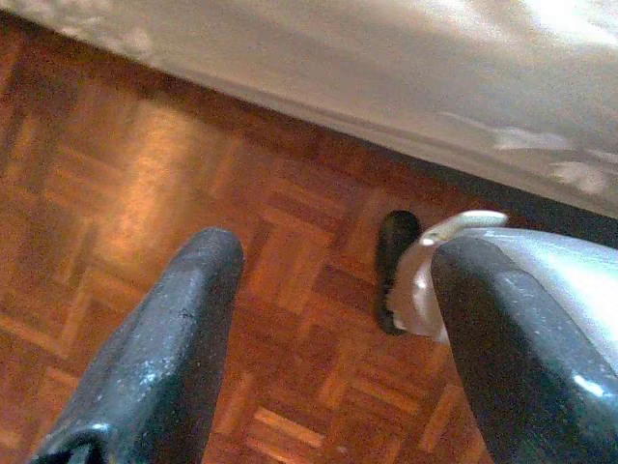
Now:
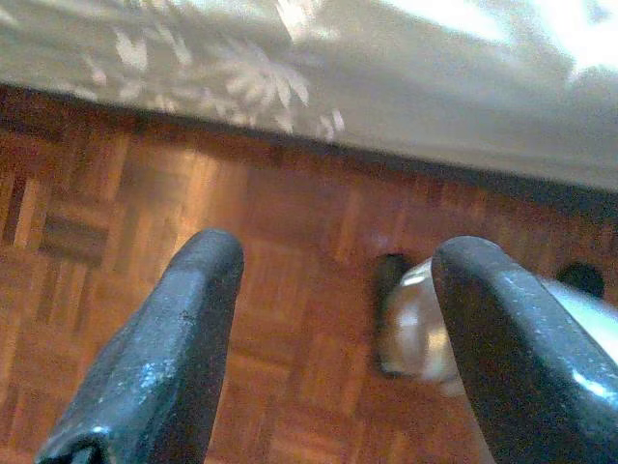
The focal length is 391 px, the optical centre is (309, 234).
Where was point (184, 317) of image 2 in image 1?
on the gripper
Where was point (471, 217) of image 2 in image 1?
[354, 171]
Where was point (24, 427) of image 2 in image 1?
out of view
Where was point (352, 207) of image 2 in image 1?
[240, 145]
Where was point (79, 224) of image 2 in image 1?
out of view
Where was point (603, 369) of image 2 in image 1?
on the gripper
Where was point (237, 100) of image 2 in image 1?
out of view
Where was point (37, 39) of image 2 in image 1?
out of view
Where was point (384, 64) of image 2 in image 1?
out of view
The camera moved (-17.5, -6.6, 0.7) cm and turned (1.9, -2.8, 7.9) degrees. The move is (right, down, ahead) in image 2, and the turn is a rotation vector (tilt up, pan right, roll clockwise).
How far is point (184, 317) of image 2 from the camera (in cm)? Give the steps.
In image 1: it moves with the camera, so can't triangulate
Depth by eye ≈ 6.3 cm
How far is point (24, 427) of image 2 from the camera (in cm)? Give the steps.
In image 1: out of view, so can't triangulate
Depth by eye ≈ 78.3 cm
